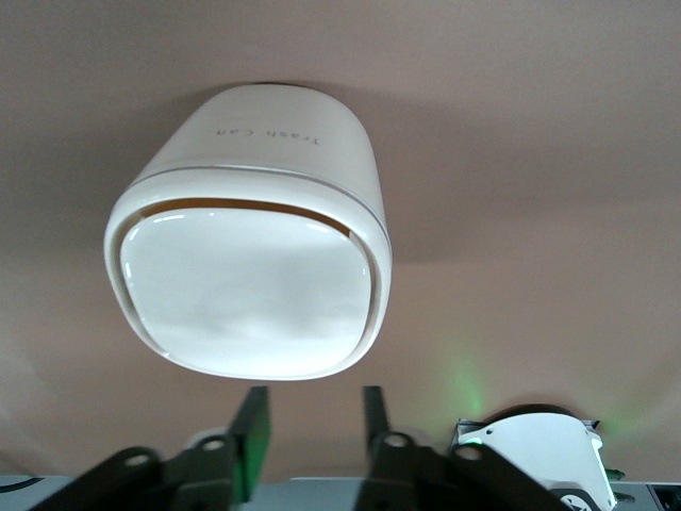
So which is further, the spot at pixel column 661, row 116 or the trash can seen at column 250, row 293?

the spot at pixel column 661, row 116

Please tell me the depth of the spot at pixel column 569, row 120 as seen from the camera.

27.2 centimeters, roughly.

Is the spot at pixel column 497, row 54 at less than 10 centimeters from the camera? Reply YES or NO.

NO

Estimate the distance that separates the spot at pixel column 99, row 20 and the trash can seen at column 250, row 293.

It comes to 19.0 centimeters.

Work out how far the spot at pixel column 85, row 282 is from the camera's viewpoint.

It's 37.9 centimeters away.

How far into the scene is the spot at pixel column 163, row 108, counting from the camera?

Around 26.9 centimeters.

